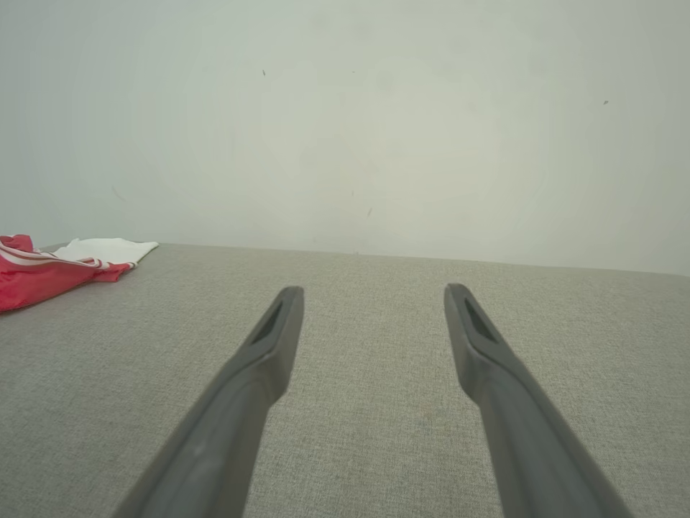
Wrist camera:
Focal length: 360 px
Which is further into the scene, pixel <46, 112> or pixel <641, 374>? Tell me briefly.
=> Looks like pixel <46, 112>.
At what distance from the camera does pixel <327, 390> appear? Tell me briefly.
=> Roughly 0.259 meters.
Determine whether pixel <259, 127> is positioned farther from the camera than pixel <380, 430>.
=> yes
Compared to pixel <473, 144>, how much farther from the lens is pixel <382, 216>? Tell me briefly.
=> Roughly 0.098 meters.
